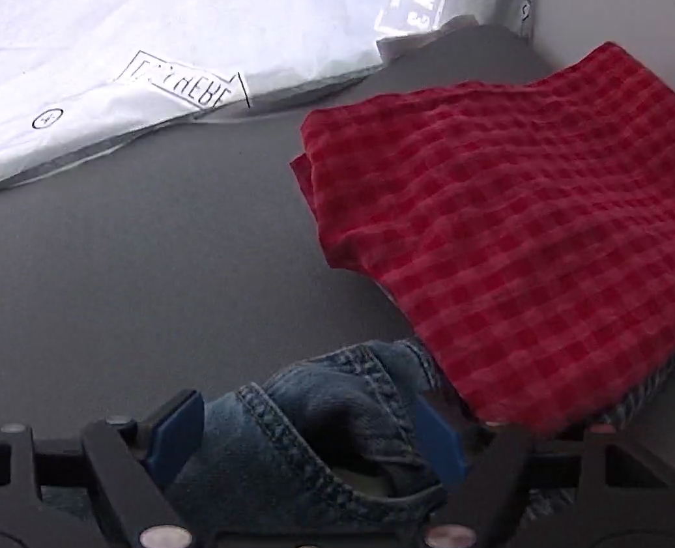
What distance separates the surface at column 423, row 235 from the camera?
The camera is 22.7 centimetres from the surface at column 423, row 235.
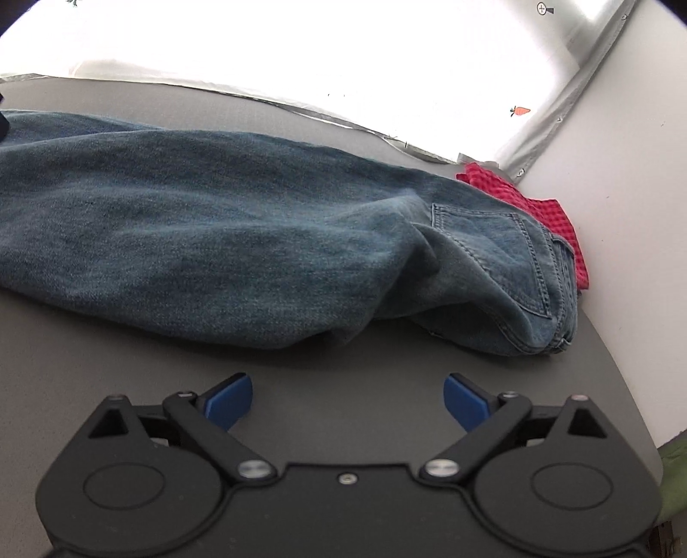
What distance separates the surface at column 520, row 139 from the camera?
The camera is 62.2 centimetres from the surface at column 520, row 139.
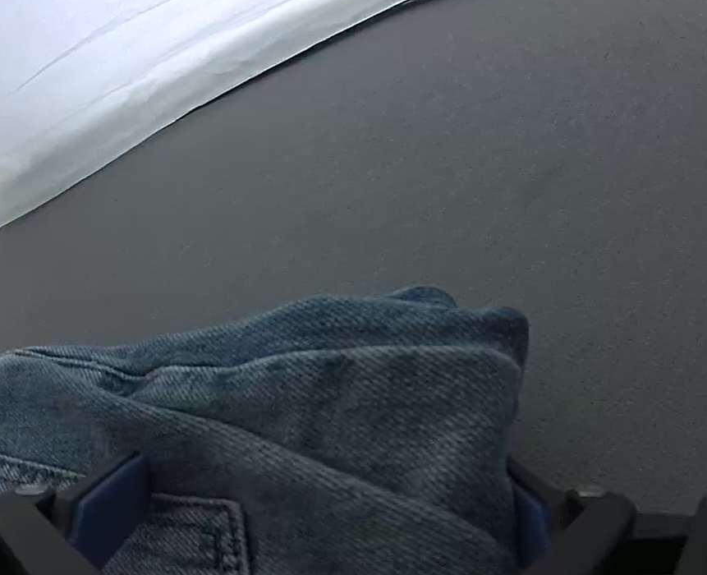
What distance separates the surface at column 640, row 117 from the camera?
The camera is 21.5 centimetres from the surface at column 640, row 117.
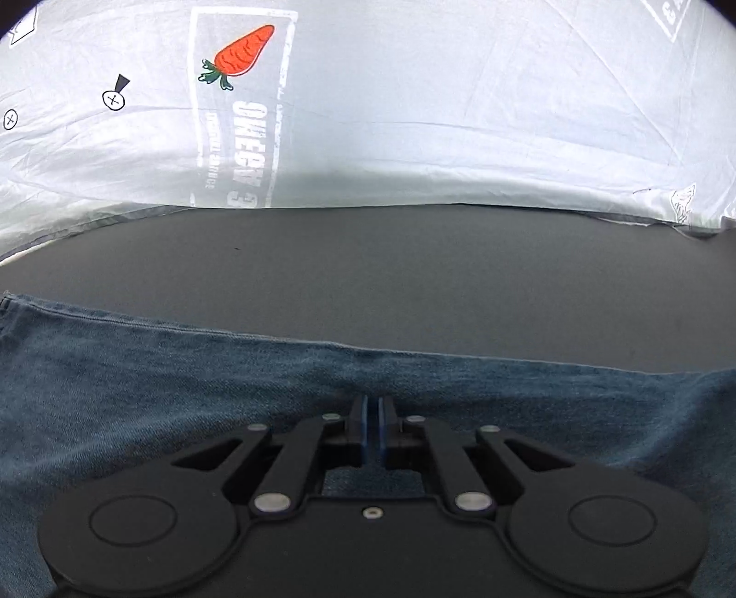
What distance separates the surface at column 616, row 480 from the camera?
The camera is 5.3 centimetres from the surface at column 616, row 480.
